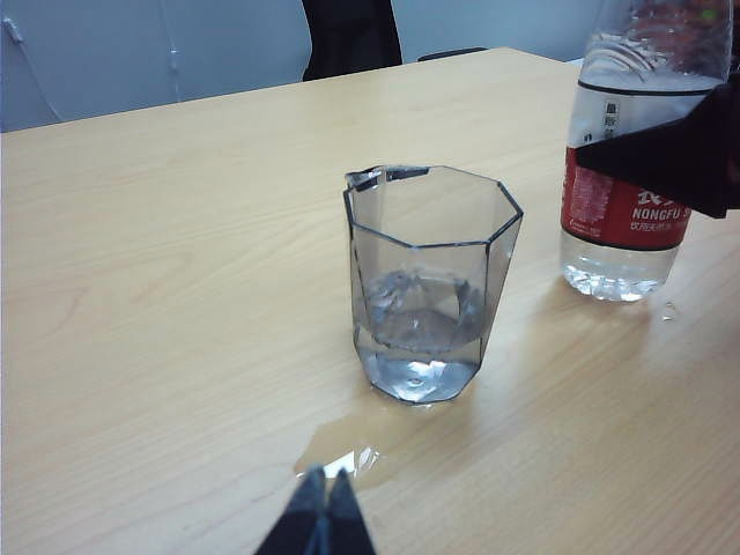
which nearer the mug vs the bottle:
the mug
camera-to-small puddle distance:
255mm
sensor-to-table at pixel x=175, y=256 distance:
387mm
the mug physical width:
70mm
